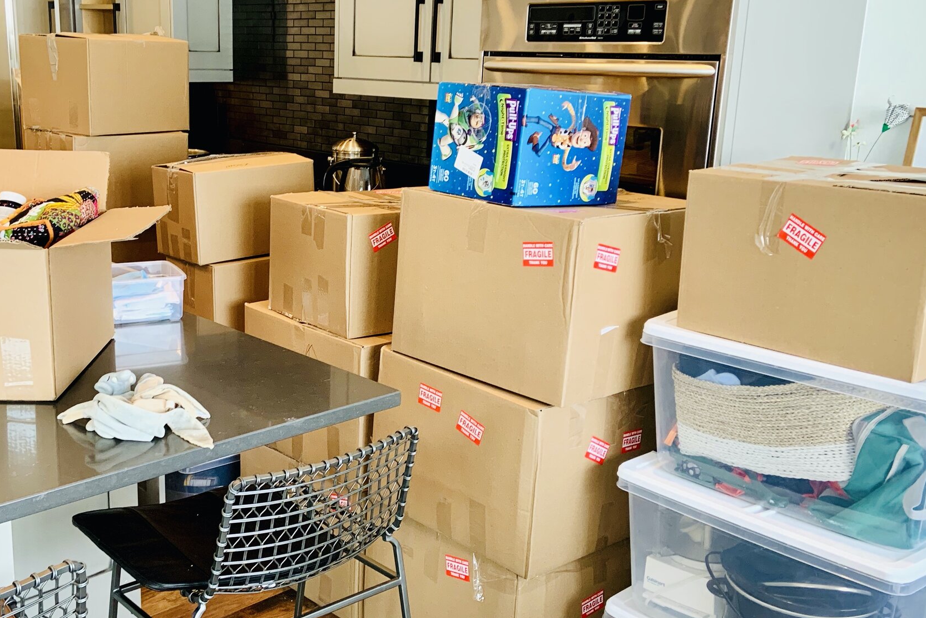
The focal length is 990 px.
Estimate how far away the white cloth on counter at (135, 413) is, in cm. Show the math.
Edge pixels: (57, 419), (209, 433)
True size ~ 23.0 cm
Size in pixels = sqrt((209 - 57)**2 + (433 - 419)**2) = 153 px
Distance = focal length * true size / size in pixels = 990 * 23.0 / 153 = 148.8 cm
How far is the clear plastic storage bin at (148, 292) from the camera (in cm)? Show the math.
Edge pixels: (112, 292), (183, 292)
True size ~ 15.3 cm
Size in pixels = 183 - 112 = 71 px
Distance = focal length * true size / size in pixels = 990 * 15.3 / 71 = 213.3 cm
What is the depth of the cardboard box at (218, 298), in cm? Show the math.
Edge pixels: (167, 258), (269, 258)
True size ~ 28.6 cm
Size in pixels = 269 - 167 = 102 px
Distance = focal length * true size / size in pixels = 990 * 28.6 / 102 = 277.6 cm
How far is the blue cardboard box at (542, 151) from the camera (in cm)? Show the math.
Edge pixels: (431, 140), (623, 155)
True size ~ 37.7 cm
Size in pixels = sqrt((623 - 431)**2 + (155 - 140)**2) = 193 px
Distance = focal length * true size / size in pixels = 990 * 37.7 / 193 = 193.4 cm
